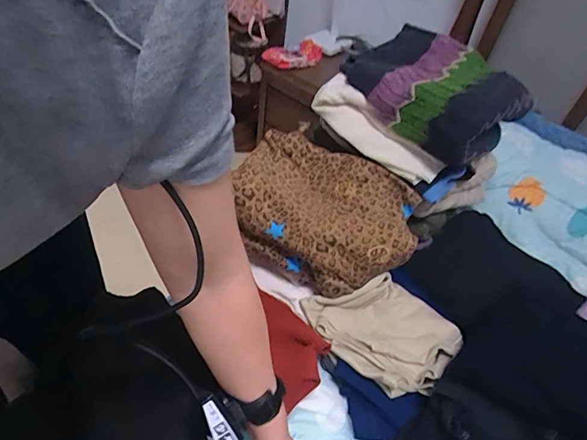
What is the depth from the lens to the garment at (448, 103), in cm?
75.4
